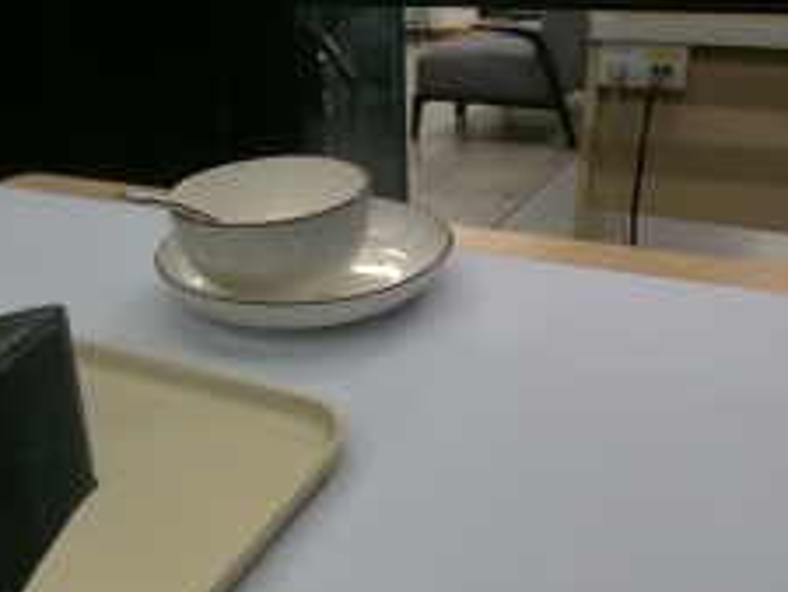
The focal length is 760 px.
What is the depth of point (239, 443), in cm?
33.4
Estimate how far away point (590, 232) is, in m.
1.696
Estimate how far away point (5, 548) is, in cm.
7.6
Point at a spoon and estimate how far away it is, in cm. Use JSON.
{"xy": [204, 218], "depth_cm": 38.9}
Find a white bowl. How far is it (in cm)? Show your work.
Pixel: (281, 232)
Edges: (181, 239), (368, 208)
Span in the image = √((368 - 181)² + (239 - 208)²) = 190 px
Actual span ≈ 10.0 cm
Distance from the camera = focal length · actual span / span in the image = 760 · 10.0 / 190 = 40.0 cm
